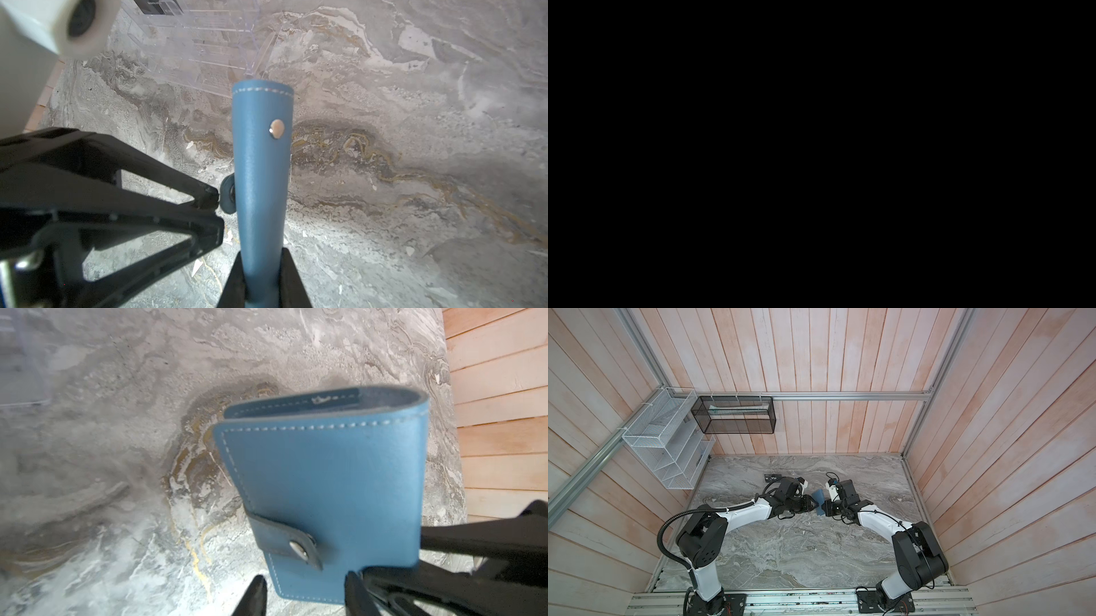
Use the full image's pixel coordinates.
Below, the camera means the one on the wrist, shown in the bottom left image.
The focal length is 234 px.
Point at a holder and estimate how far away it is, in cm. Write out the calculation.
Location: (324, 490)
Opposite edges: (245, 509), (424, 485)
Size in pixels = √((424 - 245)² + (509 - 485)²) = 181 px
Physical size ≈ 6.8 cm
Depth = focal length × physical size / size in pixels = 234 × 6.8 / 181 = 8.8 cm
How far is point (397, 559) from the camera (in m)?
0.097
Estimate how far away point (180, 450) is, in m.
0.143
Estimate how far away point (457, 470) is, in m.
0.467
